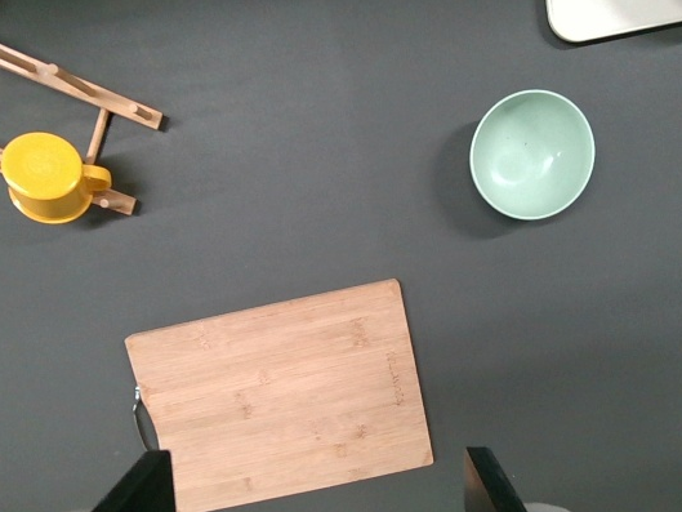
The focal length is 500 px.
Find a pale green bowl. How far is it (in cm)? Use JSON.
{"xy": [533, 145], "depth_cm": 56.6}
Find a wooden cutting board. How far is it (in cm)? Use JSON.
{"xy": [289, 396], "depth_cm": 60.6}
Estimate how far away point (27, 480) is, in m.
0.625
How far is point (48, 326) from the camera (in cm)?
59.4
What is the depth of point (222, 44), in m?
0.549
